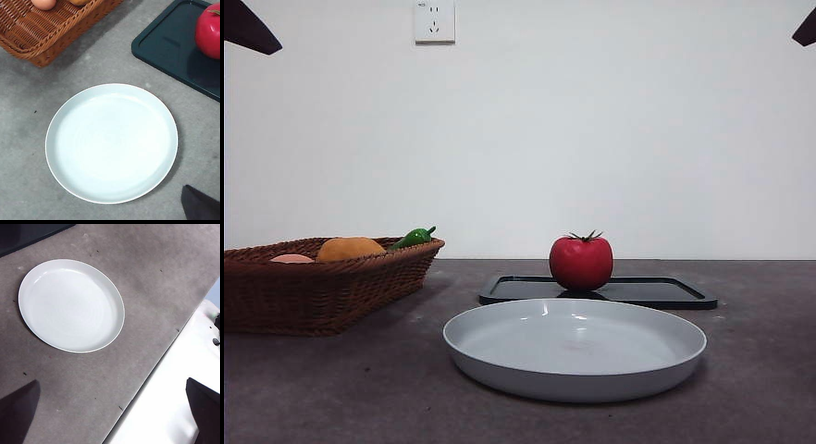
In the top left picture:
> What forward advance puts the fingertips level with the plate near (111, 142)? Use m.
0.23 m.
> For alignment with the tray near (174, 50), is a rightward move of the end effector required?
Yep.
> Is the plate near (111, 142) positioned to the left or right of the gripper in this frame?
Right.
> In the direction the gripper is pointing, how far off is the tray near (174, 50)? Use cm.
33 cm.
